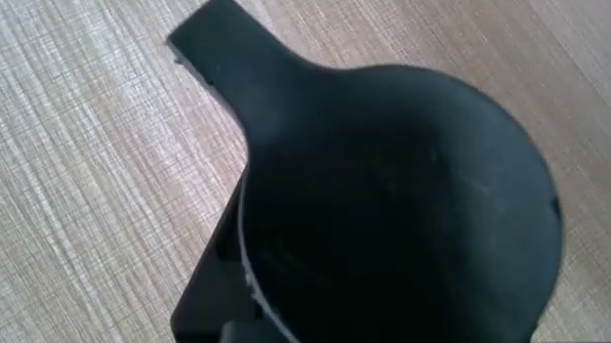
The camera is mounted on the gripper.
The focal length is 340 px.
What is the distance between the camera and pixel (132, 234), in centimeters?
15
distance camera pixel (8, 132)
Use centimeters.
15
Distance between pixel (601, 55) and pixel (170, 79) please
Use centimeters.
26
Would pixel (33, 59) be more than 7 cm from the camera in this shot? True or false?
True.
